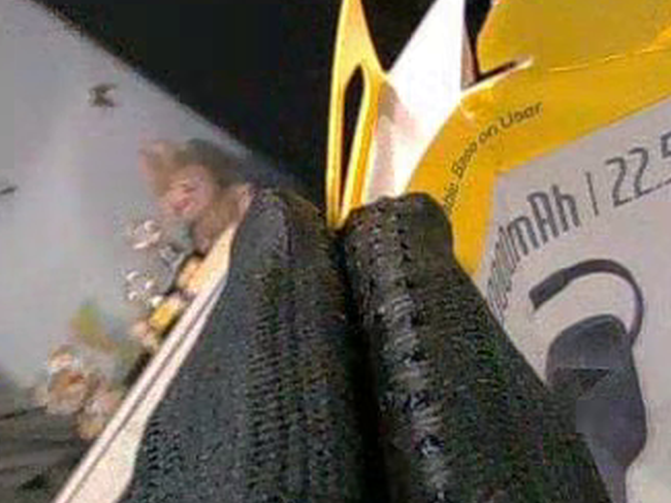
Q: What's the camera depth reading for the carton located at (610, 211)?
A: around 15.8 cm
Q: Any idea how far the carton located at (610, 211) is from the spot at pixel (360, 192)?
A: around 7.1 cm
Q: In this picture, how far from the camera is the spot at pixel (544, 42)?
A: around 12.7 cm
